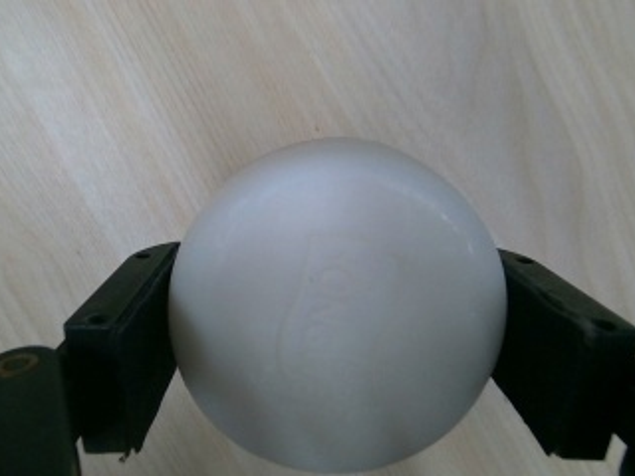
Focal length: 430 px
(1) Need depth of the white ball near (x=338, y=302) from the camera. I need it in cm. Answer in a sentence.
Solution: The camera is 7.1 centimetres from the white ball near (x=338, y=302).
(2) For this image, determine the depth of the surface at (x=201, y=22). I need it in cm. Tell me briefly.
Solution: 14.1 centimetres from the camera.
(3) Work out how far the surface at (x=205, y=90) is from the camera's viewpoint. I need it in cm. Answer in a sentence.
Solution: It's 14.3 centimetres away.
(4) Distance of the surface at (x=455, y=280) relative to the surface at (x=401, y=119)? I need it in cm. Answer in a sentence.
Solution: It comes to 9.1 centimetres.
